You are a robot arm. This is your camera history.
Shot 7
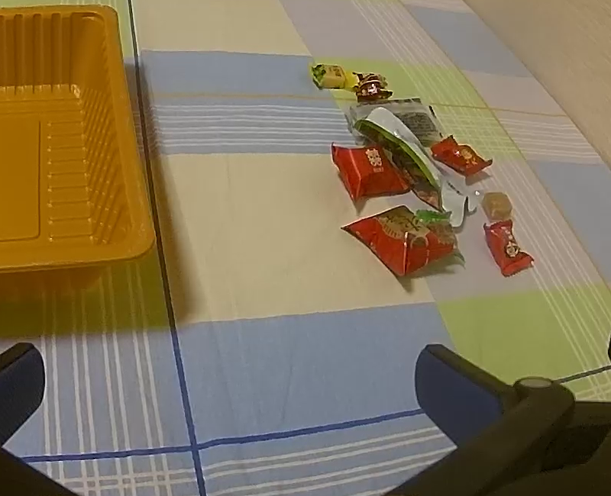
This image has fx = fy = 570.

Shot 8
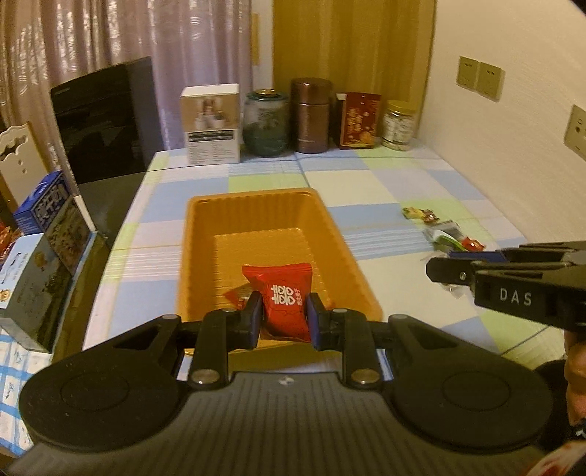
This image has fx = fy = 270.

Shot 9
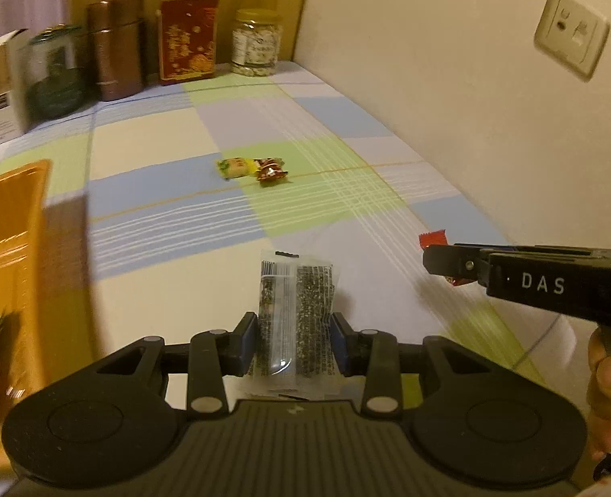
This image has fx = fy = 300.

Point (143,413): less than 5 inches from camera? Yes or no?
Yes.
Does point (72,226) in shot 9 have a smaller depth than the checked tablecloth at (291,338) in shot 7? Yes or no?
Yes.
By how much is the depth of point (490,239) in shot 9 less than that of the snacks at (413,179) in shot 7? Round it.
4 inches.
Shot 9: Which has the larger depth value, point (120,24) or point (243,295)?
Point (120,24).
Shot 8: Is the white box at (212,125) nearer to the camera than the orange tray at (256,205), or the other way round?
The orange tray.
